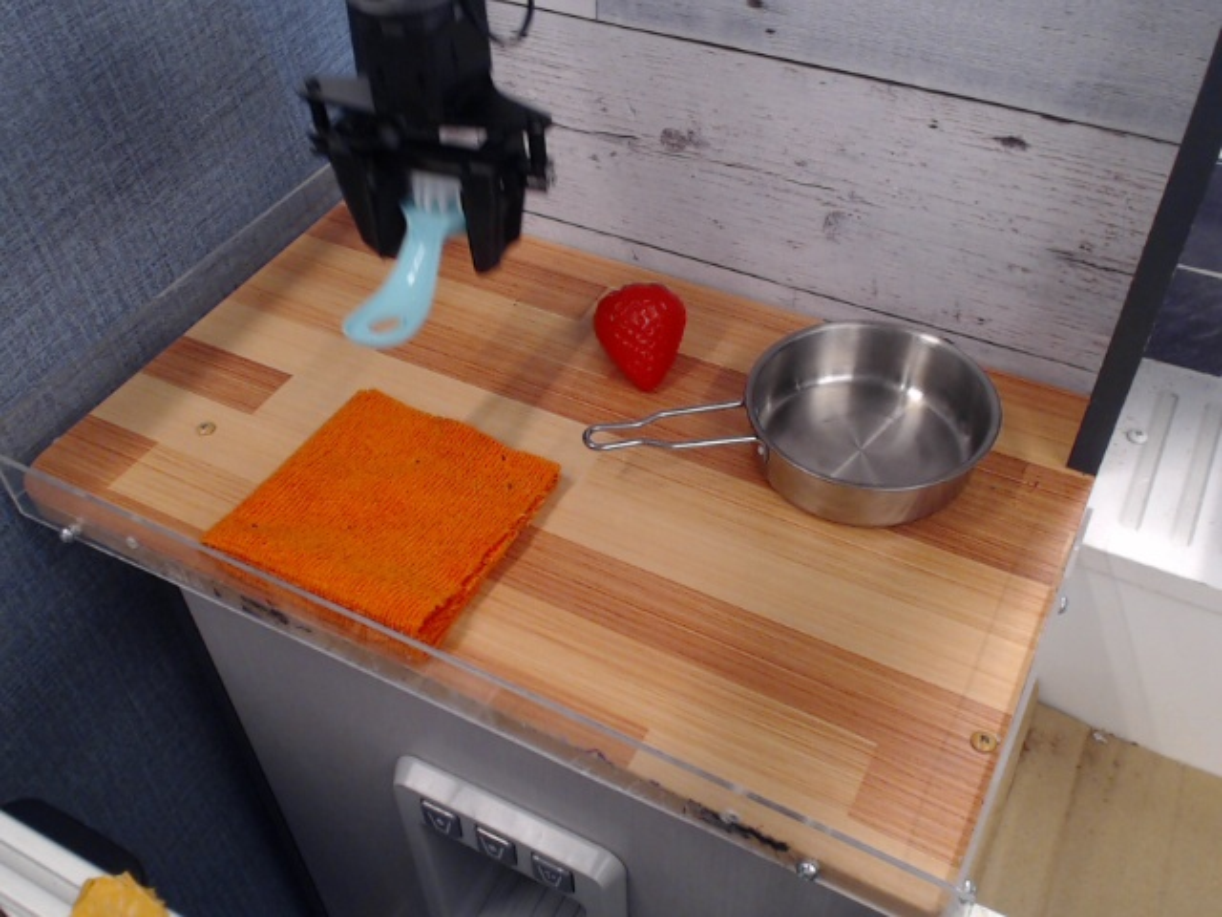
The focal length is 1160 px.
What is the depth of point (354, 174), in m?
0.447
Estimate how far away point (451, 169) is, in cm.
44.0
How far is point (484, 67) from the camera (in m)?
0.443
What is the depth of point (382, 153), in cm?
44.7
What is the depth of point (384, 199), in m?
0.466
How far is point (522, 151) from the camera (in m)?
0.441
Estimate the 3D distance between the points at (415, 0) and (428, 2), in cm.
0.4
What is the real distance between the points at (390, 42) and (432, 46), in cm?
1.5
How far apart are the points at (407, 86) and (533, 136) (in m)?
0.048
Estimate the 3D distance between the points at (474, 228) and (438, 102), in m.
0.050
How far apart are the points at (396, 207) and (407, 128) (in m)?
0.057
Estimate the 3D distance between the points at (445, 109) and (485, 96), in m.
0.018
